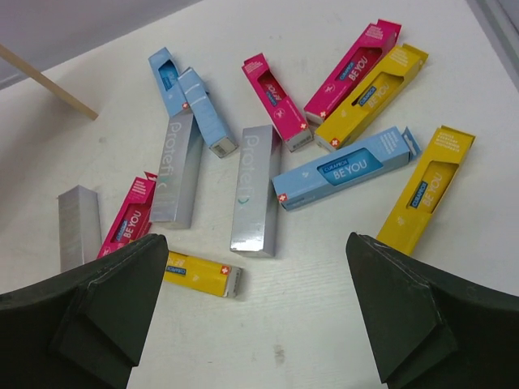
(1) Left or right: which direction should I push the yellow carton at (406, 223) to widen its gap from the photo's centre line?
Solution: Right.
(2) Moving sideways, through which edge could the yellow carton at (406, 223) leave the frame after the shorter trip: left or right?
Solution: Right.
(3) In a list sorted by decreasing x-coordinate, would an object exactly at the image centre come before or after the light blue carton at (374, 156)?
Solution: After.
